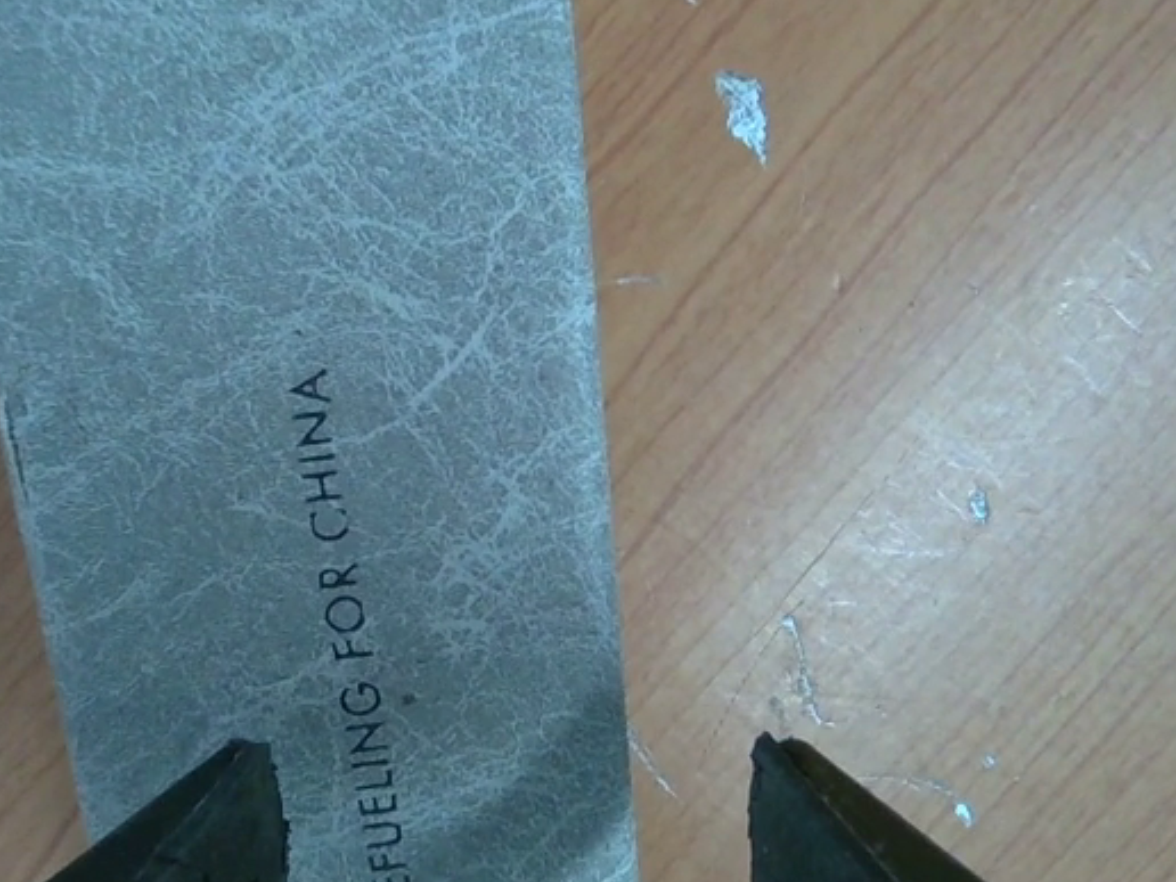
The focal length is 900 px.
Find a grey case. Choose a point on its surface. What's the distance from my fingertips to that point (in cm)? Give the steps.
Where the fingertips would meet: pixel (515, 798), depth ≈ 9.5 cm
Grey case: pixel (265, 167), depth ≈ 9.0 cm
Forward = object depth - fingertip depth = 9.0 - 9.5 = -0.5 cm
Right of the fingertips ≈ -2.5 cm
Down from the fingertips ≈ -6.6 cm
Distance = sqrt(forward^2 + right^2 + down^2) = sqrt((-0.5)^2 + (-2.5)^2 + (-6.6)^2) = 7.1 cm
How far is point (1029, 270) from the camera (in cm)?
13.4
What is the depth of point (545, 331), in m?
0.095
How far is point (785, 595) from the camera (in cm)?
14.0
